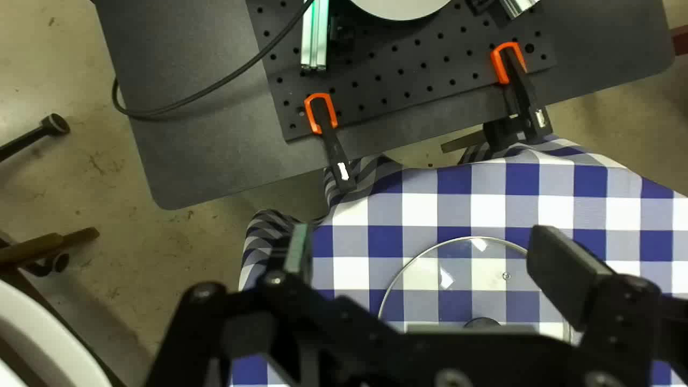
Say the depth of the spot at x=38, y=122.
140.0 cm.

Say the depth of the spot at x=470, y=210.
50.6 cm.

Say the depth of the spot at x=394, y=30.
48.6 cm.

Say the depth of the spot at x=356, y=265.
50.8 cm.

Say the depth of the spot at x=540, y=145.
56.7 cm.

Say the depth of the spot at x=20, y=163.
140.4 cm.

